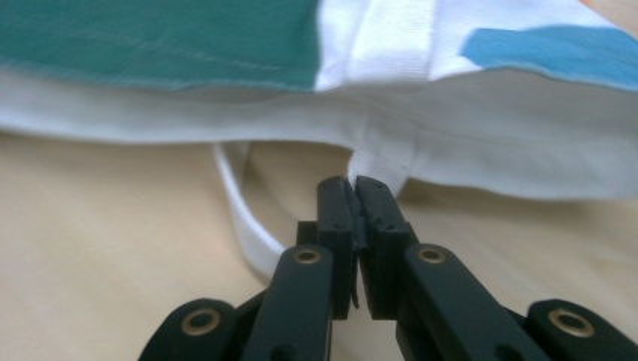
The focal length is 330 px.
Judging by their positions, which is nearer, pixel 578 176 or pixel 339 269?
pixel 339 269

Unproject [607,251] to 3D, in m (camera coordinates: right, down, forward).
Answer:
(0.126, 0.031, 0.142)

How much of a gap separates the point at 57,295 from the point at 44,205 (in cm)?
4.3

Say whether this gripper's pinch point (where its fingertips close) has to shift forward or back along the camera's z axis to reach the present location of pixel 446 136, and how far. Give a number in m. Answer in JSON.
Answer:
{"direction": "forward", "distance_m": 0.033}

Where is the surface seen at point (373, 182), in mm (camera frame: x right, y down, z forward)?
(17, 1, 103)

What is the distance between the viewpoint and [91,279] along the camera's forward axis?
0.426ft

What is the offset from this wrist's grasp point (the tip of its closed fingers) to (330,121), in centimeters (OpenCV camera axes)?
(-0.3, -3.3, 3.5)

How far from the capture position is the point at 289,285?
0.063 meters

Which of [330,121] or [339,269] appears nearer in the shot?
[339,269]

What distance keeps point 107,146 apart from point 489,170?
7.16 inches

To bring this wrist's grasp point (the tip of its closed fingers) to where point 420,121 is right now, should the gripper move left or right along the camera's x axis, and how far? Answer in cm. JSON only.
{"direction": "right", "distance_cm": 3.6}

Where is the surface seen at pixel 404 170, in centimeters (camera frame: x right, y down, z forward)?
(3.7, -0.4, 14.1)

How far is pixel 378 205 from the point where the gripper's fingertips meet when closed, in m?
0.026

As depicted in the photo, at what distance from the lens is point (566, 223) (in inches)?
6.18

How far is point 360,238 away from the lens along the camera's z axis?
0.084m

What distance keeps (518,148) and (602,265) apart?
59mm

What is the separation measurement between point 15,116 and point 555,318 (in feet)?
0.698

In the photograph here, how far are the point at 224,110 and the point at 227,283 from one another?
8.1 cm

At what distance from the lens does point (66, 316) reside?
0.123m

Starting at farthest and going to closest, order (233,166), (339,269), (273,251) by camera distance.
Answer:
(233,166)
(273,251)
(339,269)

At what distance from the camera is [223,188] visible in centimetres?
15.0

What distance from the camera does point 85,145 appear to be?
162mm

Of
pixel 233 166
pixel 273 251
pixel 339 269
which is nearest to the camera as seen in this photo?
pixel 339 269

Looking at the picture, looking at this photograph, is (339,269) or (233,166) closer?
(339,269)

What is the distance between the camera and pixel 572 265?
0.135 m

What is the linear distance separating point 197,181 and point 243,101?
0.141ft

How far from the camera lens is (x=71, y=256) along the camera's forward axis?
134 mm
